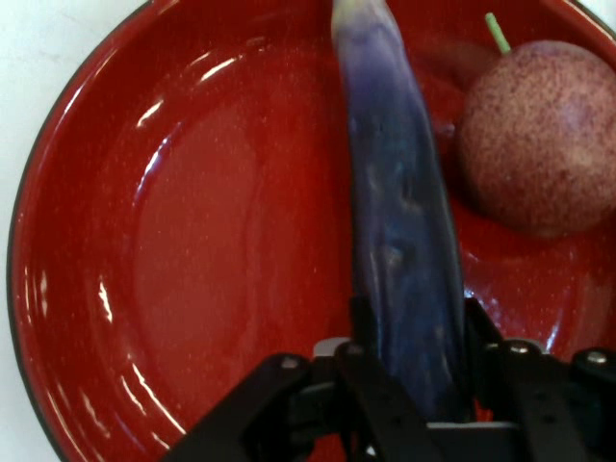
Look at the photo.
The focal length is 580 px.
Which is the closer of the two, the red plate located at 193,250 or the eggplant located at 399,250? The eggplant is nearer.
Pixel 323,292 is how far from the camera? The depth is 23.2 cm.
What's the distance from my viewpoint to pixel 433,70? Roughly 24.7 cm.
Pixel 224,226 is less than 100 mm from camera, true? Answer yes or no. No
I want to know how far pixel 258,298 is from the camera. It's roughly 23.4 cm from the lens.
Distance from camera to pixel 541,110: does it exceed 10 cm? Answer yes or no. Yes
